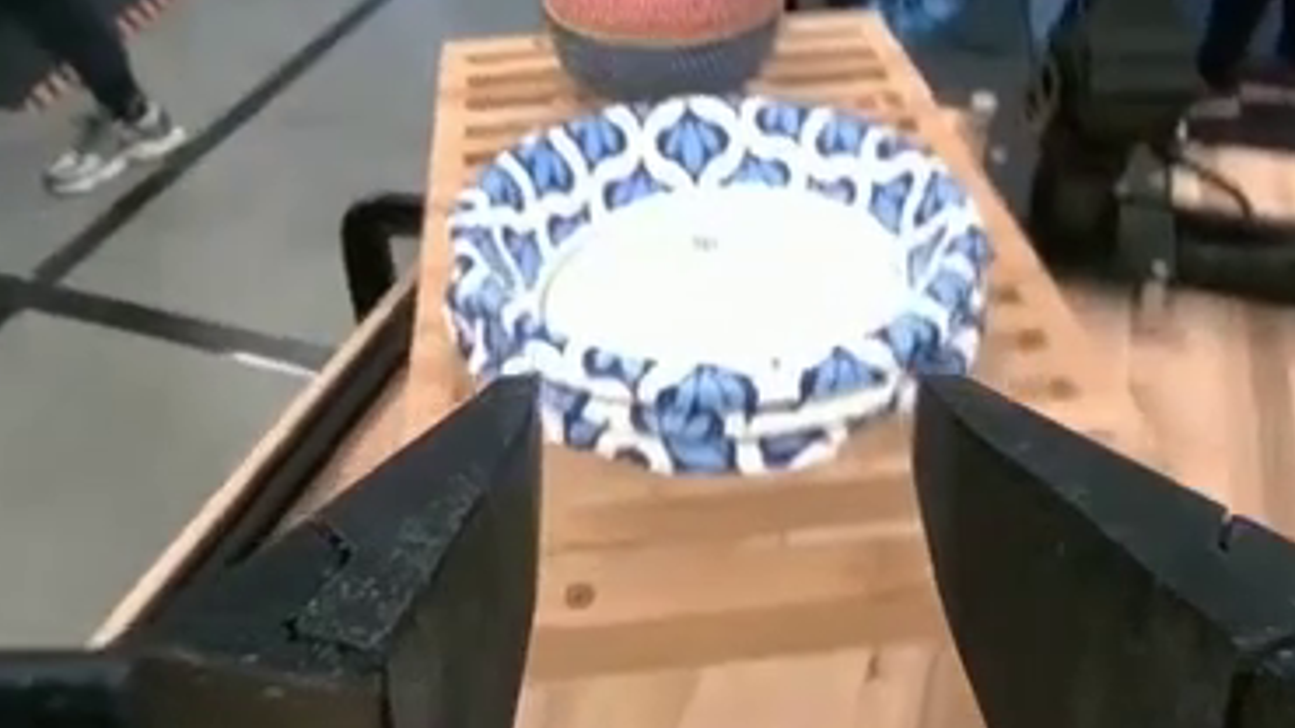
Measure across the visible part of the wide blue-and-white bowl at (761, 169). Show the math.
Actual span ≈ 17.4 cm
Edges: (449, 283), (985, 283)
Span in the image = 985 - 449 = 536 px
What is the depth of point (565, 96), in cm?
60.6
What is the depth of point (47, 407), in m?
2.041
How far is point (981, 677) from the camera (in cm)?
9.1
